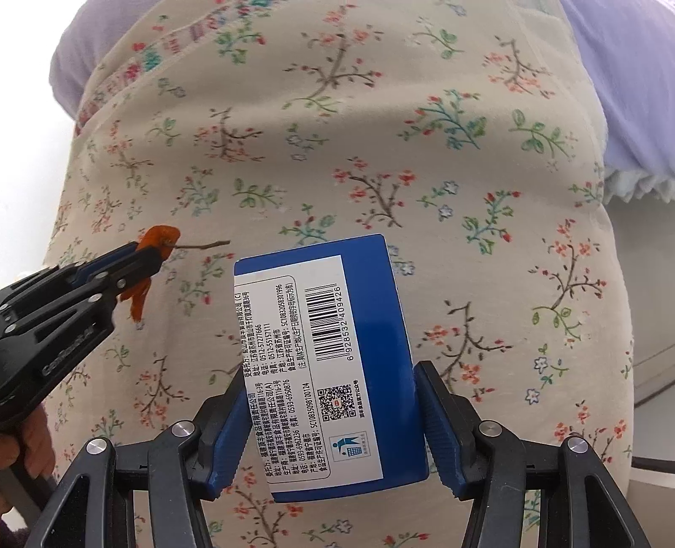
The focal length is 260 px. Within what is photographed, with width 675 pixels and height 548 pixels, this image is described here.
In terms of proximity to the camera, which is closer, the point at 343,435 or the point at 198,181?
the point at 343,435

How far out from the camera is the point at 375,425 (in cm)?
9.0

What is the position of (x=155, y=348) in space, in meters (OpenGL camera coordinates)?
(-0.137, -0.049, -0.196)

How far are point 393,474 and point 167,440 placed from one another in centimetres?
7.1

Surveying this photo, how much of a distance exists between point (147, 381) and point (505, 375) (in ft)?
0.793

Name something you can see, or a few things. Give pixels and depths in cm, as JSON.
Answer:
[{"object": "blue box", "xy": [329, 358], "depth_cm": 9.6}]

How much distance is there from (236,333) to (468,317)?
0.144 m

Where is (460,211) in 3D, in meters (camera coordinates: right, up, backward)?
(0.081, 0.048, -0.187)

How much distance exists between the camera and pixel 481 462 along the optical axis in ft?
0.211

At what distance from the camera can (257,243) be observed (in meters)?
0.209

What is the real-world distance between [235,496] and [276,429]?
117 mm

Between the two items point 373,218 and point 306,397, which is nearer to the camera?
point 306,397

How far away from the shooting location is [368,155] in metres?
0.183

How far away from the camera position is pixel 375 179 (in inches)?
7.94

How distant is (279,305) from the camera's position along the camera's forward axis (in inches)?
3.96

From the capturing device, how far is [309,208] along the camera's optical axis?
0.210 m

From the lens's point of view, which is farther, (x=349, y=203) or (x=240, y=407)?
(x=349, y=203)

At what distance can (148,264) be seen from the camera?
6.49 inches
